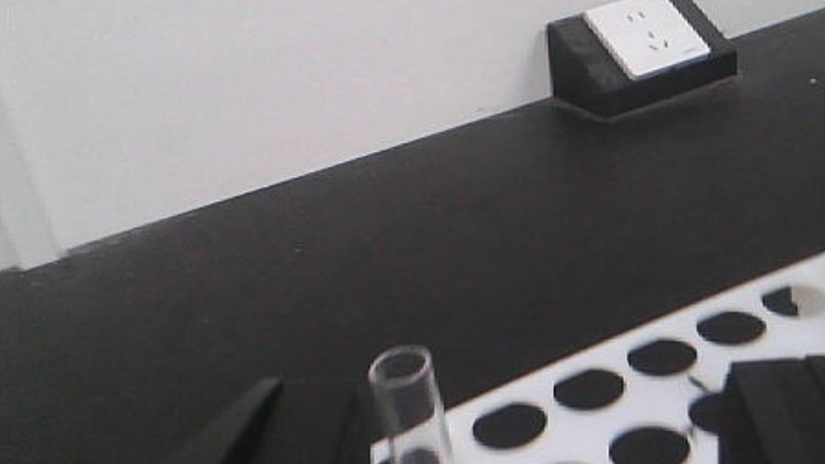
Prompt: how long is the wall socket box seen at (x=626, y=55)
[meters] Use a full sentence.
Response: From one end to the other, the wall socket box seen at (x=626, y=55) is roughly 0.154m.

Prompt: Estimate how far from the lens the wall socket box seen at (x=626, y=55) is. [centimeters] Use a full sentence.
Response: The wall socket box seen at (x=626, y=55) appears at a camera distance of 77.5cm.

